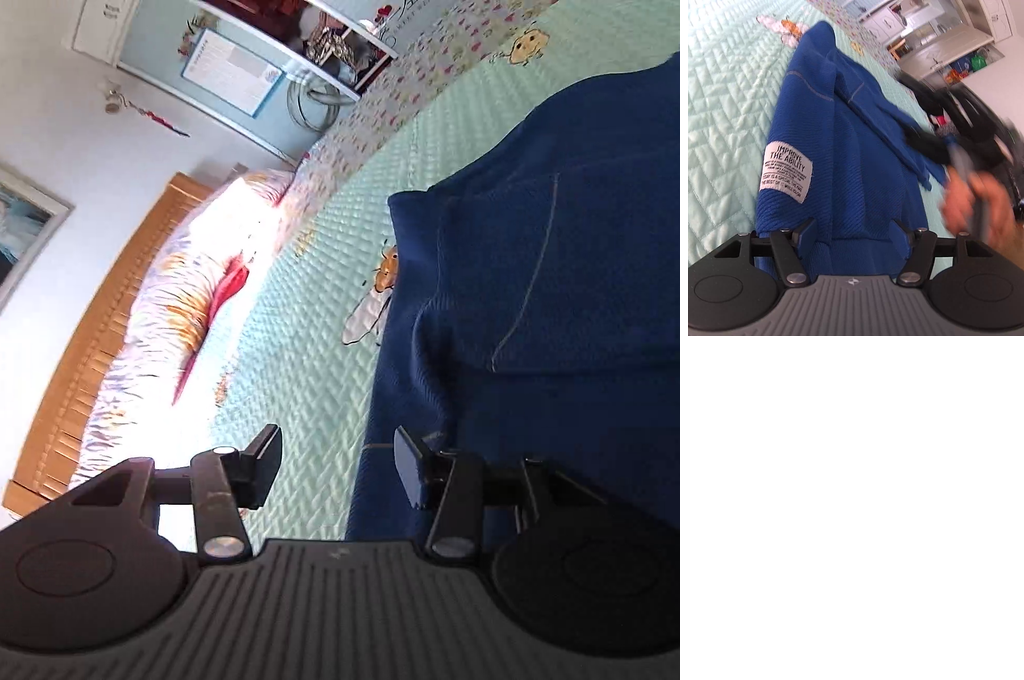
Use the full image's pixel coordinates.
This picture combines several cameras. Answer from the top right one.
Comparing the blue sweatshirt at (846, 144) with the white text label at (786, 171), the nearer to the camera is the white text label.
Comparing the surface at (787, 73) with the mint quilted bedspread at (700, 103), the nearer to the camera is the mint quilted bedspread at (700, 103).
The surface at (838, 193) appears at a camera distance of 21 centimetres.
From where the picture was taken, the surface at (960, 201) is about 18 centimetres away.
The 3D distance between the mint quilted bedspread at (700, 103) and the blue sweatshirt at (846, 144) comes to 18 centimetres.
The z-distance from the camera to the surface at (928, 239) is 9 centimetres.
